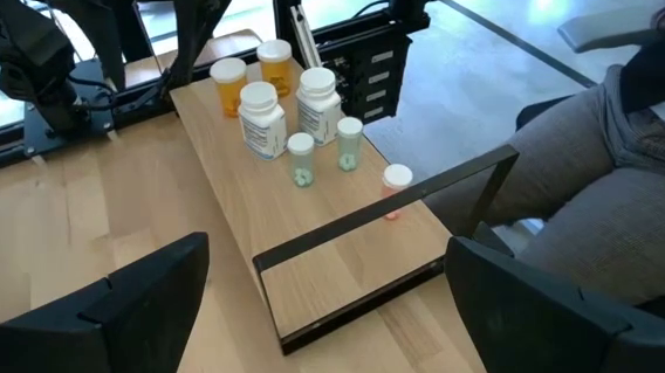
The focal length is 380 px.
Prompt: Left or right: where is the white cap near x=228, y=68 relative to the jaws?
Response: Left

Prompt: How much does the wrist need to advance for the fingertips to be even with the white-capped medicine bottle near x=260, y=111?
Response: 12.3 in

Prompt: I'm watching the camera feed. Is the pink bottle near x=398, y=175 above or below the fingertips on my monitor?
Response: Above

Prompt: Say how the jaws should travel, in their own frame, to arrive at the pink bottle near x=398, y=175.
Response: 3.4 in right, then 2.1 in down, then 9.4 in forward

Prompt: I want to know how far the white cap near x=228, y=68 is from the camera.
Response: 18.5 in

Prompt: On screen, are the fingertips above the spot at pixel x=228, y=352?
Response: Yes

